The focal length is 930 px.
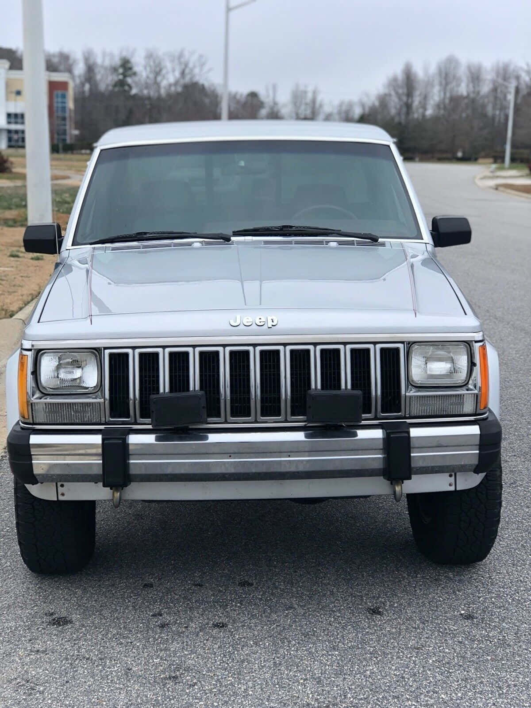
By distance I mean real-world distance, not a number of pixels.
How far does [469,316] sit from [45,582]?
6.66ft

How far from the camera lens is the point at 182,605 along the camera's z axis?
11.9 feet

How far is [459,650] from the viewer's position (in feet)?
10.7

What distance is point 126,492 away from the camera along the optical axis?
343 centimetres

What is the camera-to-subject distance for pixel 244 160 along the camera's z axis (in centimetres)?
501

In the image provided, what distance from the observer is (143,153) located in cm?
508

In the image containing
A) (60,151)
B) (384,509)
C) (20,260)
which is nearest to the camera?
(384,509)

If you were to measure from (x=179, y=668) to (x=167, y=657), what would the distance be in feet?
0.30

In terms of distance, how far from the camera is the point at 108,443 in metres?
3.30

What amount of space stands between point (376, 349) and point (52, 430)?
1.22 meters

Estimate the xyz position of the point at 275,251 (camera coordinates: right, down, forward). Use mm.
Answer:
(49, -478, 4336)

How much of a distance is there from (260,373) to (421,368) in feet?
1.97

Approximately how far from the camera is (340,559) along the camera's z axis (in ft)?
13.3

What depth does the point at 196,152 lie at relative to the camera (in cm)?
505

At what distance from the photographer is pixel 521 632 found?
133 inches

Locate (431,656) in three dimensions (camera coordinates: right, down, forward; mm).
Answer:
(574, 1045, 3215)

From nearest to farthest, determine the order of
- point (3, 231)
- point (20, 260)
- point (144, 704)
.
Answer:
point (144, 704), point (20, 260), point (3, 231)

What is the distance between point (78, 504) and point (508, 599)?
1743 millimetres

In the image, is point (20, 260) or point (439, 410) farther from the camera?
point (20, 260)

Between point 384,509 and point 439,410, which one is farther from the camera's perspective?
point 384,509

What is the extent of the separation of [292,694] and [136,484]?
94cm

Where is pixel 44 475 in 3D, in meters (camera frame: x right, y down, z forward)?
(-0.80, 0.44, 3.36)

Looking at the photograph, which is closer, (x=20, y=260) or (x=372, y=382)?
(x=372, y=382)
